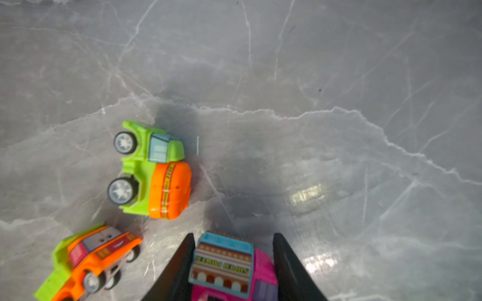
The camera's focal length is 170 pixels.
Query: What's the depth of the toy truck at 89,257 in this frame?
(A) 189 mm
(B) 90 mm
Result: (B)
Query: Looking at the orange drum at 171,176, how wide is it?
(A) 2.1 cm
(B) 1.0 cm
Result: (A)
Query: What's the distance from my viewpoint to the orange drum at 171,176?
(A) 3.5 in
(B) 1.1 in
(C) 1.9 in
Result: (A)
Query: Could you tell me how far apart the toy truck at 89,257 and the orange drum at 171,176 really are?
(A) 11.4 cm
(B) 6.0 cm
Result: (B)
